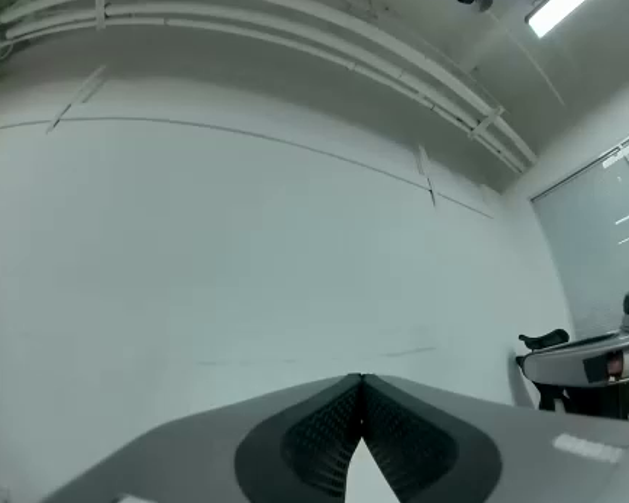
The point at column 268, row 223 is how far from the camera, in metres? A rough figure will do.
0.9 meters.
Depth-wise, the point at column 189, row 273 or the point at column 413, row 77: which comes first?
The point at column 189, row 273.
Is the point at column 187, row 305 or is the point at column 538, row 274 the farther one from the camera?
The point at column 538, row 274.
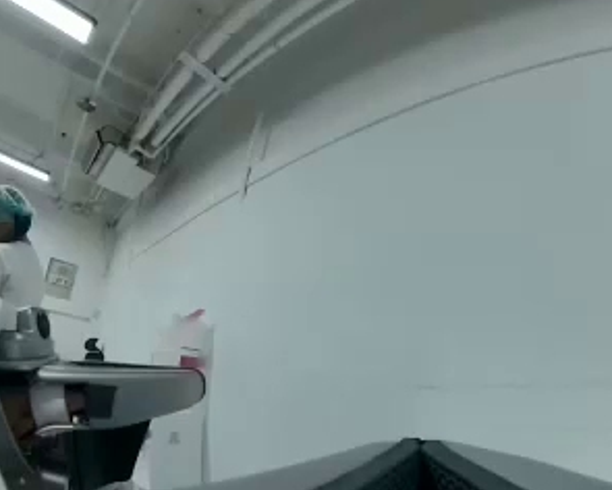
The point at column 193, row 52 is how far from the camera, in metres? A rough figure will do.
1.9 meters.
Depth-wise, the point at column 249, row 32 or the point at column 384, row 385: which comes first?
The point at column 384, row 385.
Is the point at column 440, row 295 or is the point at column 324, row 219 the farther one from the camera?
The point at column 324, row 219.
